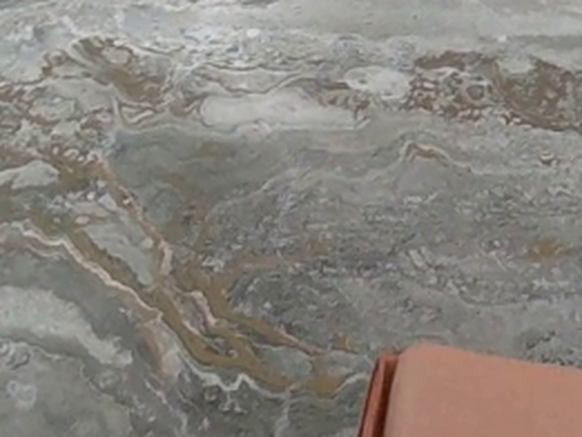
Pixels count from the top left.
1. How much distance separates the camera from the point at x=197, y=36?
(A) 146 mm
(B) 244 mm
B
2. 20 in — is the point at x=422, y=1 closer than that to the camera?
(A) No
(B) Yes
B
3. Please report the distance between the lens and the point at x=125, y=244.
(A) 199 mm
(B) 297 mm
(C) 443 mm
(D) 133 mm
A
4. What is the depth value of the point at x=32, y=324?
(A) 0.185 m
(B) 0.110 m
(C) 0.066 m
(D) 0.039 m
A
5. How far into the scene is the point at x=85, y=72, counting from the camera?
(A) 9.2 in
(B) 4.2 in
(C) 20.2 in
A
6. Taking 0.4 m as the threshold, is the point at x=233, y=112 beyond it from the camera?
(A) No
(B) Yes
A
